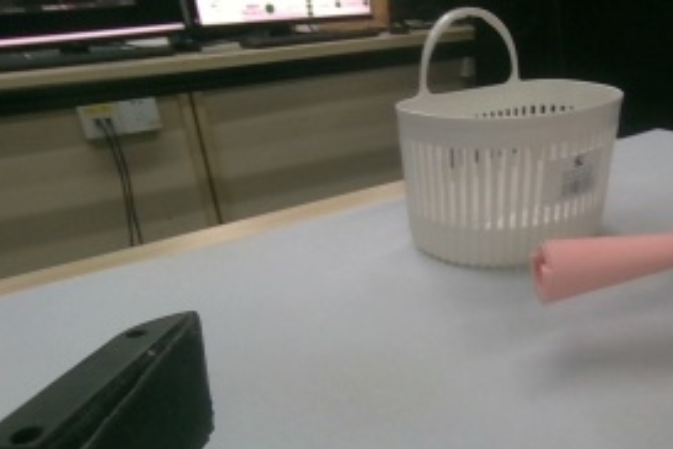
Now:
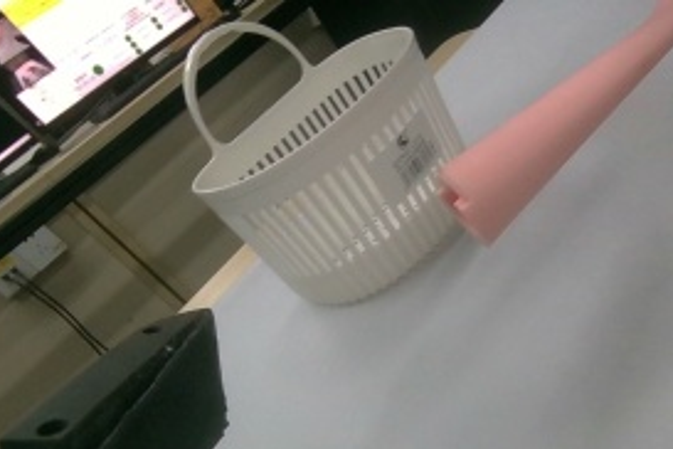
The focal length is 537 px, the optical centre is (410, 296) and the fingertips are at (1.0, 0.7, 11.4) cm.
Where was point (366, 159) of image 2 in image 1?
[549, 156]
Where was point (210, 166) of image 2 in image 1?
[414, 100]
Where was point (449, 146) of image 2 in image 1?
[598, 193]
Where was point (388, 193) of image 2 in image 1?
[546, 193]
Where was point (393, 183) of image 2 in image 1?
[554, 188]
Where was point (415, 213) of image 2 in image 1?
[553, 221]
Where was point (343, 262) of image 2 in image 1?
[479, 228]
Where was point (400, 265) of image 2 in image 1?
[518, 255]
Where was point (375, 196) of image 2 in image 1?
[537, 190]
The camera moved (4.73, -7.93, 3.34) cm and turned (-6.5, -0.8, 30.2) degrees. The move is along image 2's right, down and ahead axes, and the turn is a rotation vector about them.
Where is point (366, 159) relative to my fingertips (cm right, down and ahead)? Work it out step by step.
In image 1: (549, 156)
Lens distortion: small
Without the rotation = (549, 156) rotated by (6.5, 0.8, -30.2) degrees = (453, 35)
Shift in y = 35 - 159 = -124 px
Pixels from centre = 35 - 296 = -261 px
Depth = (focal length * move down - pixels from centre * move ahead) / shift = (537 * (-7.93) - (-261) * 3.34) / (-124) = (-4258.41 - (-871.74)) / (-124) = -3386.67 / (-124) = 27.3 cm
Right of the camera = (x - centre x) * depth / focal length = (366 - 410) * 27.3 / 537 = -2.2 cm
Down from the camera = (y - centre y) * depth / focal length = (159 - 296) * 27.3 / 537 = -7.0 cm
Offset = (right, down, depth) - fingertips = (-2.2, -7.0, 27.3) - (1.0, 0.7, 11.4) = (-3.2, -7.7, 15.9) cm
Between the fingers? no
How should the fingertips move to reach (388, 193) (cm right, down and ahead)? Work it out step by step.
In image 1: (546, 193)
Lens distortion: small
Without the rotation = (546, 193) rotated by (6.5, 0.8, -30.2) degrees = (469, 71)
Shift in y = 71 - 193 = -122 px
Pixels from centre = 71 - 296 = -225 px
Depth = (focal length * move down - pixels from centre * move ahead) / shift = (537 * (-7.93) - (-225) * 3.34) / (-122) = (-4258.41 - (-751.5)) / (-122) = -3506.91 / (-122) = 28.7 cm
Right of the camera = (x - centre x) * depth / focal length = (388 - 410) * 28.7 / 537 = -1.2 cm
Down from the camera = (y - centre y) * depth / focal length = (193 - 296) * 28.7 / 537 = -5.5 cm
Offset = (right, down, depth) - fingertips = (-1.2, -5.5, 28.7) - (1.0, 0.7, 11.4) = (-2.2, -6.2, 17.3) cm
Between the fingers? no
